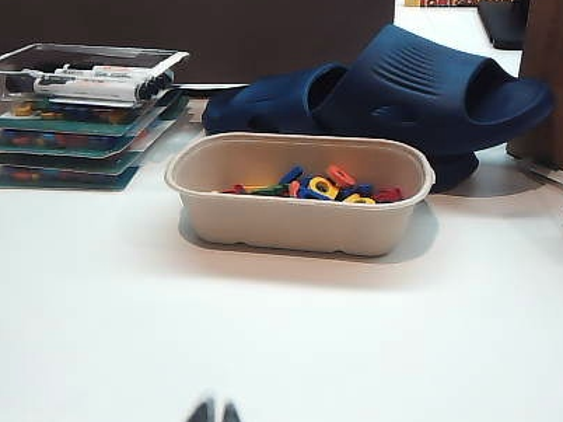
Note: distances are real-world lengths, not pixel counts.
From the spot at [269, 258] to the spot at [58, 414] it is 17.1 centimetres.
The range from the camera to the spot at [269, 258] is 44.6 centimetres.
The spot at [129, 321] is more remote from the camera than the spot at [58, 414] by 6.3 centimetres.
